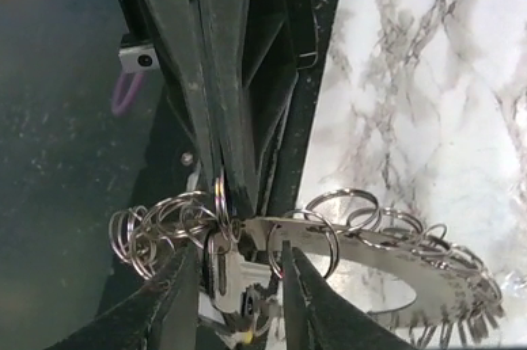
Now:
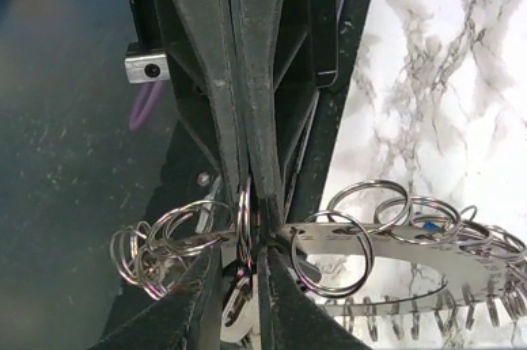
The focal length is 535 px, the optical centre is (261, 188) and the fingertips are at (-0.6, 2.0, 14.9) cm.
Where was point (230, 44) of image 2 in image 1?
[201, 49]
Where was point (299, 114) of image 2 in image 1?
[276, 101]
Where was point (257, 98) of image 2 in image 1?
[226, 99]
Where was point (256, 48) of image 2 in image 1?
[224, 52]
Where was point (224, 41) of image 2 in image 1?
[196, 46]
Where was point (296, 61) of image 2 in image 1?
[273, 49]
